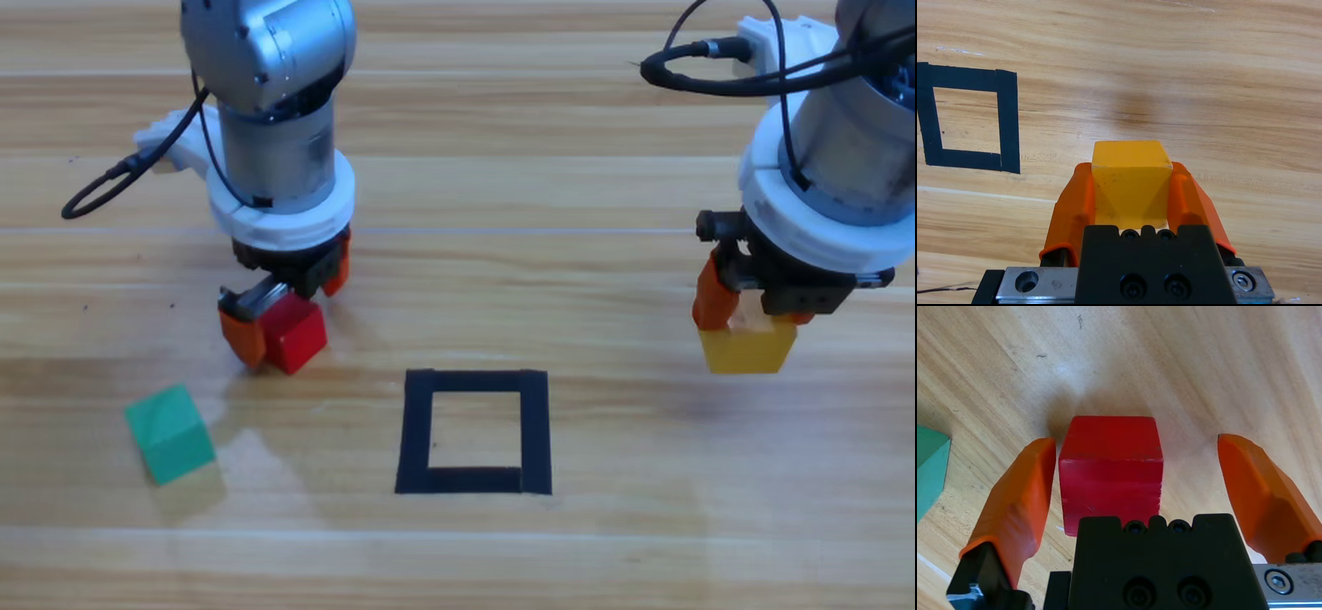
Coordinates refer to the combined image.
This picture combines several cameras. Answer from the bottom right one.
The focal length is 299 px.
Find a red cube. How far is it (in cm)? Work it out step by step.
Pixel: (1110, 465)
Endpoints: (1059, 478), (1162, 467)
Size in the image = √((1162 - 1059)² + (478 - 467)²) = 104 px
Actual size ≈ 3.9 cm
Depth = focal length × actual size / size in the image = 299 × 3.9 / 104 = 11.2 cm
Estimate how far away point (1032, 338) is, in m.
0.131
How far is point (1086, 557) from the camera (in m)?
0.068
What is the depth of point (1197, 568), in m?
0.064
